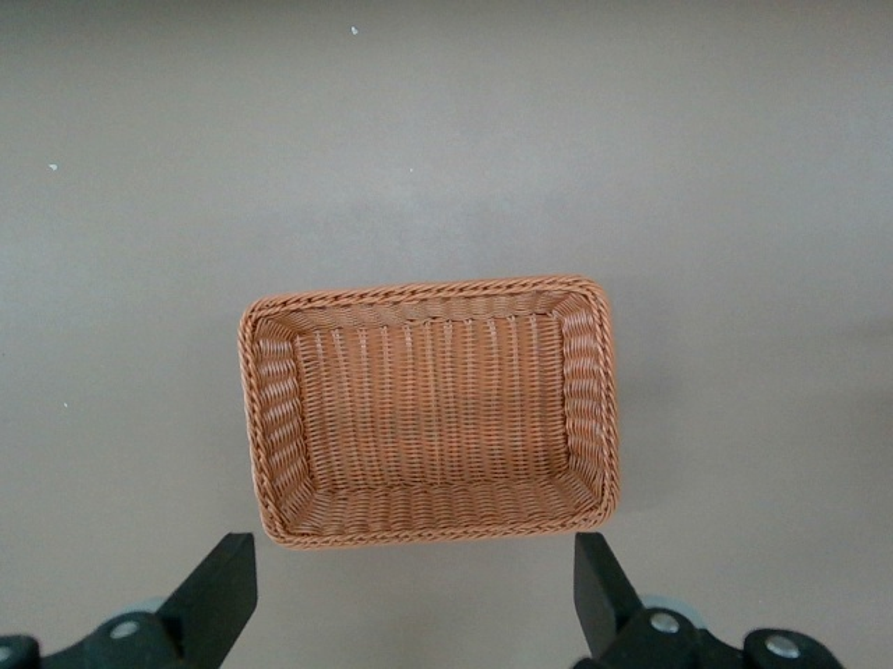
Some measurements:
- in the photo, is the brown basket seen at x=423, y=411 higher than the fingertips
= yes
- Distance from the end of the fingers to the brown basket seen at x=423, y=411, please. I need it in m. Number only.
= 0.395
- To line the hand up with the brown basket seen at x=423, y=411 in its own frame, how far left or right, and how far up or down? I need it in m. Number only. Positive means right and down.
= (-0.019, 0.046)
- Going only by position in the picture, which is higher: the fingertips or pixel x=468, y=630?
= the fingertips
